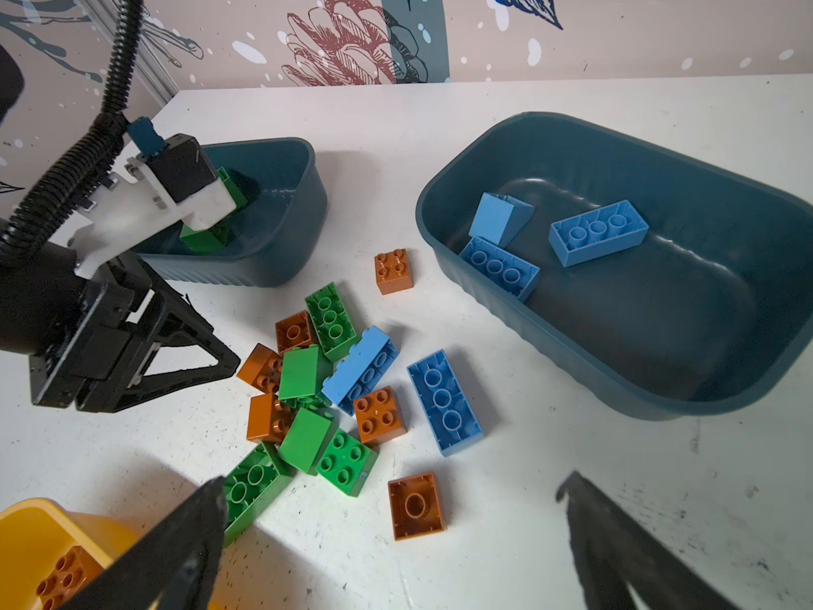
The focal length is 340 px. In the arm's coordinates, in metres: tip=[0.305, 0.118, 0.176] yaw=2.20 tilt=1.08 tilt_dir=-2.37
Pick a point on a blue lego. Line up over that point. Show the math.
Blue lego: at (447, 409)
Where the gripper would land: (457, 525)
Gap right in the image ≈ 0.002 m
Gap up in the image ≈ 0.066 m
Image right, in the arm's axes = (cos(yaw), sin(yaw)) = (cos(2.20), sin(2.20)) = (-0.589, 0.808)
Image up, in the arm's axes = (-sin(yaw), cos(yaw)) = (-0.808, -0.589)
Move = gap right × image right + gap up × image up = 0.002 × (-0.589, 0.808) + 0.066 × (-0.808, -0.589) = (-0.055, -0.037) m
Target = tip + move = (0.305, 0.118) + (-0.055, -0.037) = (0.250, 0.081) m
Length of the move = √((-0.055)² + (-0.037)²) = 0.066 m
Lined up already (within 0.02 m)? 0.066 ≥ 0.02, so no
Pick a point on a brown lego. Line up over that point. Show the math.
Brown lego: at (414, 496)
Where the gripper would land: (457, 525)
Gap right in the image ≈ -0.024 m
Gap up in the image ≈ 0.015 m
Image right, in the arm's axes = (cos(yaw), sin(yaw)) = (cos(2.20), sin(2.20)) = (-0.589, 0.808)
Image up, in the arm's axes = (-sin(yaw), cos(yaw)) = (-0.808, -0.589)
Move = gap right × image right + gap up × image up = -0.024 × (-0.589, 0.808) + 0.015 × (-0.808, -0.589) = (0.002, -0.028) m
Target = tip + move = (0.305, 0.118) + (0.002, -0.028) = (0.307, 0.090) m
Length of the move = √(0.002² + (-0.028)²) = 0.028 m
Lined up already (within 0.02 m)? 0.028 ≥ 0.02, so no
